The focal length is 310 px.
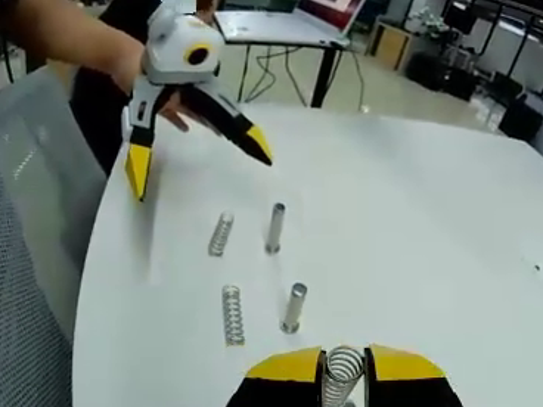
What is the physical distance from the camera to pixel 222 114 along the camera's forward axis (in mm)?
343

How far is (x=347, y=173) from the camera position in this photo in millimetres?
466

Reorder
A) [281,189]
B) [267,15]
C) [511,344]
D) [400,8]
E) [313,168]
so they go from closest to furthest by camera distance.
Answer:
[511,344] < [281,189] < [313,168] < [267,15] < [400,8]

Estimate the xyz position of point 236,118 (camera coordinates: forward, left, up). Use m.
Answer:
(0.343, 0.041, 0.095)

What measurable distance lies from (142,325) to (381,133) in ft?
1.848

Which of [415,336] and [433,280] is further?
[433,280]

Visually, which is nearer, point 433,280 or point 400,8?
point 433,280

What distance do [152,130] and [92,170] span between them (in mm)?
154

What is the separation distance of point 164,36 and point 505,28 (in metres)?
5.783

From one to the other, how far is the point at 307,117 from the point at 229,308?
453mm

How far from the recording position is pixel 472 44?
4121mm

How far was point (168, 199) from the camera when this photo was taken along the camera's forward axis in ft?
1.209

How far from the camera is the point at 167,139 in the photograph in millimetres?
479

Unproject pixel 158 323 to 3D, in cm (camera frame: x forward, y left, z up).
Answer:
(24.3, 10.1, -10.0)

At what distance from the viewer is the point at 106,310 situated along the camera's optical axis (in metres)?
0.243

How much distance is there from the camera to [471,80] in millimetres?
3941

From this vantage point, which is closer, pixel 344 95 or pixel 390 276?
pixel 390 276

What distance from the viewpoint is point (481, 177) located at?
537mm

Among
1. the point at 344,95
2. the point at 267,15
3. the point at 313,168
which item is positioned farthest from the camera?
the point at 344,95

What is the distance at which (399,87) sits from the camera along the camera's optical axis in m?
3.843

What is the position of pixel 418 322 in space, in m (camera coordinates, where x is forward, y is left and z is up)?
(0.266, -0.140, -0.118)

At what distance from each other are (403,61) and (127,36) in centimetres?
479.4

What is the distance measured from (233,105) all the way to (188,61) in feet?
0.276
